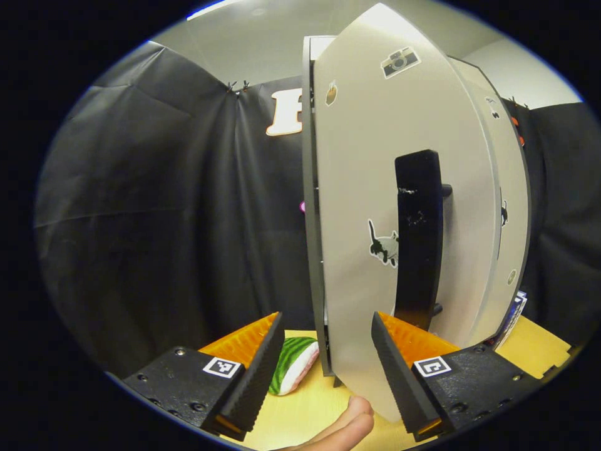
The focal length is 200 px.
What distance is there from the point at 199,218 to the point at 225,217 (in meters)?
0.136

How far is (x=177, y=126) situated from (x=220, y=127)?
26.5 cm

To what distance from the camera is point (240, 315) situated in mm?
744

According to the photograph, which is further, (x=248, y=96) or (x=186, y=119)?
(x=248, y=96)

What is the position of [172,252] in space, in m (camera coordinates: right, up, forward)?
(-0.388, -0.088, 0.507)

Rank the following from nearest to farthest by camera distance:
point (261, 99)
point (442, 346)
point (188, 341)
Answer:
point (442, 346), point (188, 341), point (261, 99)

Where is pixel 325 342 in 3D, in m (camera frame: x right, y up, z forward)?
(0.041, -0.269, 0.340)

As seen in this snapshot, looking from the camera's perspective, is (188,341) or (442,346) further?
(188,341)

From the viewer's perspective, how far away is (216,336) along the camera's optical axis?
23.31 inches

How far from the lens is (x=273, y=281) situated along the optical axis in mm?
850

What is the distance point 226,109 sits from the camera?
2.427 feet

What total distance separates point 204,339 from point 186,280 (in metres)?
0.247

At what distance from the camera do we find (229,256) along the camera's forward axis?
0.760 m

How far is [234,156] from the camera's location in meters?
0.807

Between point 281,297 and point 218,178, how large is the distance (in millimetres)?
640

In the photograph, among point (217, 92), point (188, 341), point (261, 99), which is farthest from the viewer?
point (261, 99)

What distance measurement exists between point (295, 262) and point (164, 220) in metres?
0.552

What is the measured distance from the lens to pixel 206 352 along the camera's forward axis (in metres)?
0.074

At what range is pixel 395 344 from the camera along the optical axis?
8.2 centimetres

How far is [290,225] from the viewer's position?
83.1cm

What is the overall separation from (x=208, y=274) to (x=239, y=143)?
2.090ft

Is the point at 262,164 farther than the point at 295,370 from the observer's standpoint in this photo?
Yes

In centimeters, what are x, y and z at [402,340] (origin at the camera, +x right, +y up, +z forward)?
(5.6, -7.6, 8.6)
